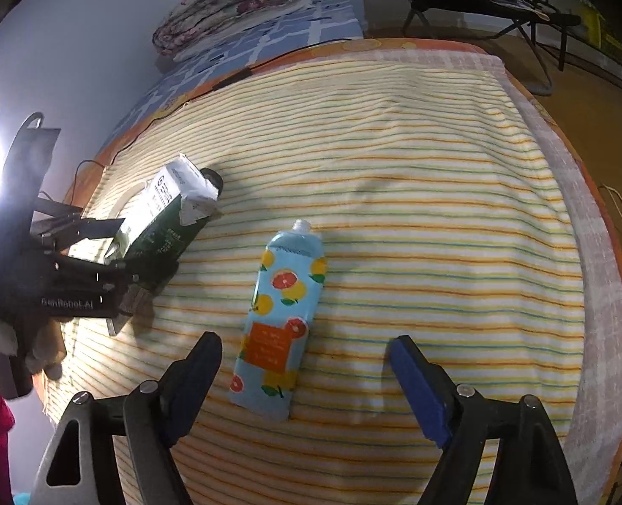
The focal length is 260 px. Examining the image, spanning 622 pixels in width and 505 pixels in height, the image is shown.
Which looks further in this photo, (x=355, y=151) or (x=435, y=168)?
(x=355, y=151)

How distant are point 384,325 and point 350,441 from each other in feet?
0.194

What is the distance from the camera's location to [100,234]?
182mm

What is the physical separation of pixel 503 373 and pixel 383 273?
82 mm

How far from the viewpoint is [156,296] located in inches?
6.78

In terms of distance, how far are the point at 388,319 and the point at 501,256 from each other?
7.2cm

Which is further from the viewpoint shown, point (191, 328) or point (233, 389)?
point (191, 328)

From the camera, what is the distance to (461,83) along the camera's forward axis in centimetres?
18.2

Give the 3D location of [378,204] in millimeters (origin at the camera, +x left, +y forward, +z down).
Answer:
(-40, 149, -28)

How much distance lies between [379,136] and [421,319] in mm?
132

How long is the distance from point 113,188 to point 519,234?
0.455m

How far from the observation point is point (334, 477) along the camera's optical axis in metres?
0.090

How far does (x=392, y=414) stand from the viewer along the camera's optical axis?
0.098 m

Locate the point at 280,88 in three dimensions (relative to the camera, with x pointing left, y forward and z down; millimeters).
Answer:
(32, 249, -185)

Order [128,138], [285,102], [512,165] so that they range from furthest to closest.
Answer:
[128,138]
[285,102]
[512,165]

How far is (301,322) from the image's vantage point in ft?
0.417

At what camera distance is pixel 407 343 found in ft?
0.324

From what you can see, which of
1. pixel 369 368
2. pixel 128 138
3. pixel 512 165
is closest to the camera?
pixel 369 368

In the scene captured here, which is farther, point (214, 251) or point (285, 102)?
point (285, 102)

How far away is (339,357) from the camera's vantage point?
0.118 m

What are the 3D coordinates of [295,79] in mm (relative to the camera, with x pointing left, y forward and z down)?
(16, 250, -200)

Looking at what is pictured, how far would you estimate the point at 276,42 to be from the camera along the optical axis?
491 mm

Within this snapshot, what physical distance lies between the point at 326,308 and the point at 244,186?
0.115 m
